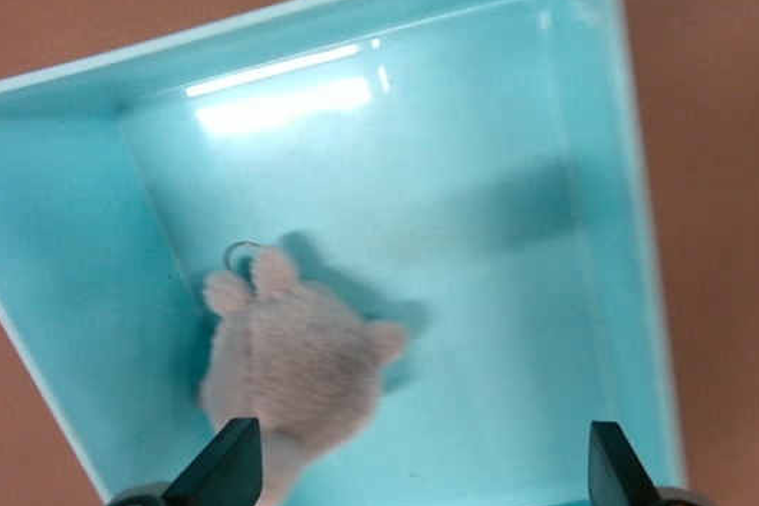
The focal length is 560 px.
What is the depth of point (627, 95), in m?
0.181
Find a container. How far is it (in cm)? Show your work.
Location: (628, 250)
Opposite edges: (5, 326), (653, 239)
Apparent size = √((653 − 5)² + (326 − 239)²) = 654 px
Actual size ≈ 24.3 cm
Distance = focal length × actual size / apparent size = 560 × 24.3 / 654 = 20.8 cm
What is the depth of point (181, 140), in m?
0.281
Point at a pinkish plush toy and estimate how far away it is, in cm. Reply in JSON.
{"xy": [289, 374], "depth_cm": 25.3}
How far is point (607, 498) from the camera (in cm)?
13.1
